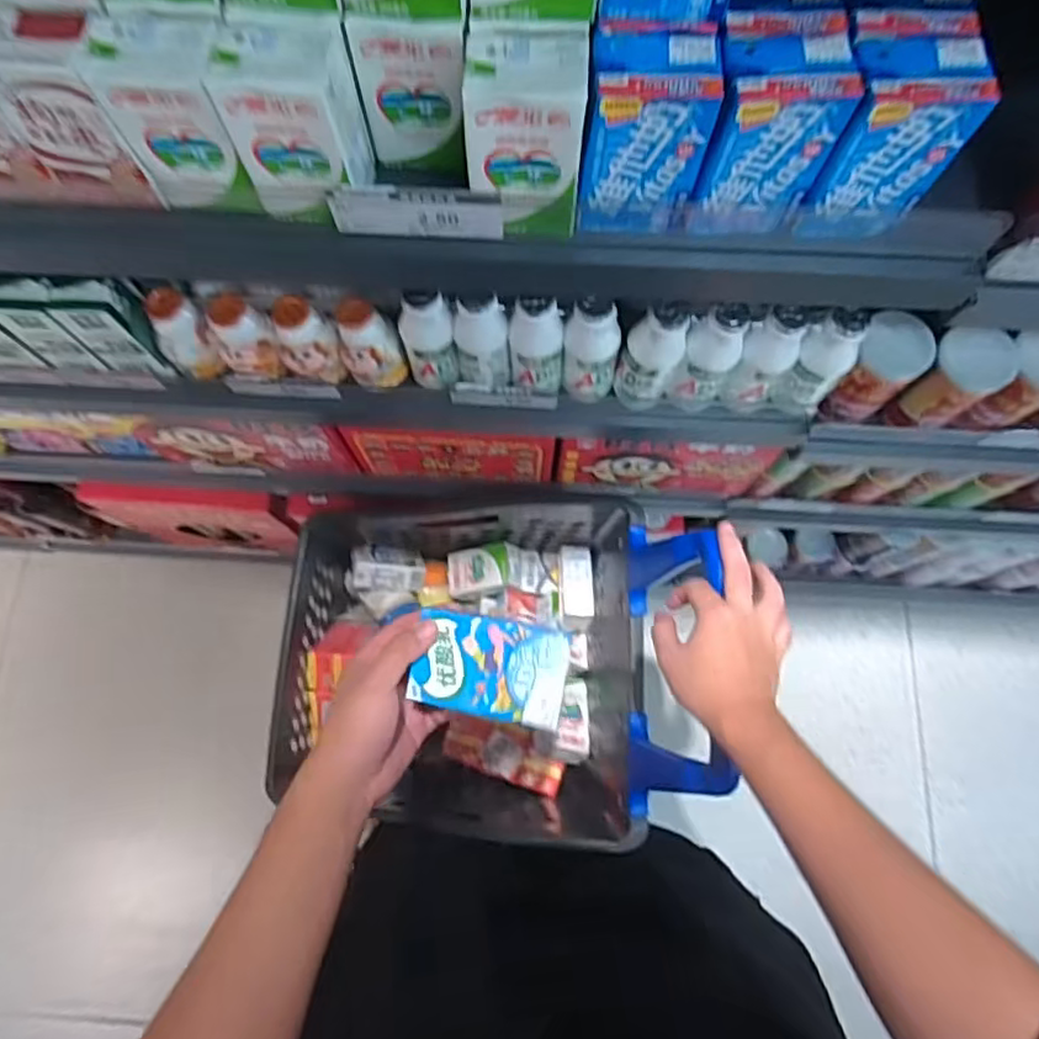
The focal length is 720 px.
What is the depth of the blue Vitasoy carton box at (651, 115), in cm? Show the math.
Endpoints: (662, 26), (643, 232)
True span ~ 11.7 cm
Apparent span = sqrt((662 - 643)**2 + (232 - 26)**2) = 207 px
Distance = focal length * true span / apparent span = 720 * 11.7 / 207 = 40.7 cm
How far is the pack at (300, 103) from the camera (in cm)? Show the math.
Endpoints: (261, 15), (316, 222)
True span ~ 12.3 cm
Apparent span = sqrt((316 - 261)**2 + (222 - 15)**2) = 214 px
Distance = focal length * true span / apparent span = 720 * 12.3 / 214 = 41.4 cm
